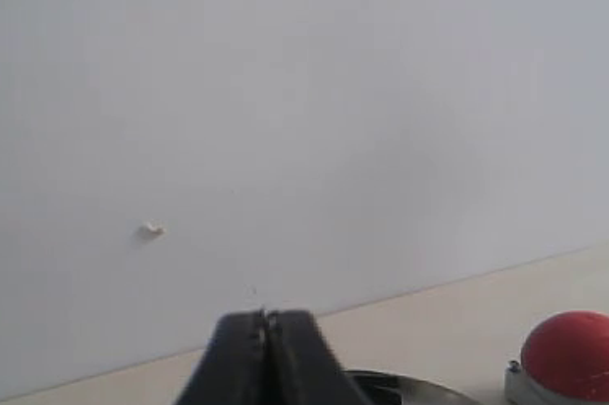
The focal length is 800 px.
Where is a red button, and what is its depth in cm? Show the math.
Pixel: (580, 355)
Endpoints: (588, 312), (588, 399)
Size in the image = 399 - 312 = 87 px
Actual size ≈ 6.3 cm
Distance = focal length × actual size / size in the image = 800 × 6.3 / 87 = 57.9 cm
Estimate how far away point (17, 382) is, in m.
0.681
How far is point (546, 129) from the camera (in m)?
0.783
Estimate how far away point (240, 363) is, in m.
0.098
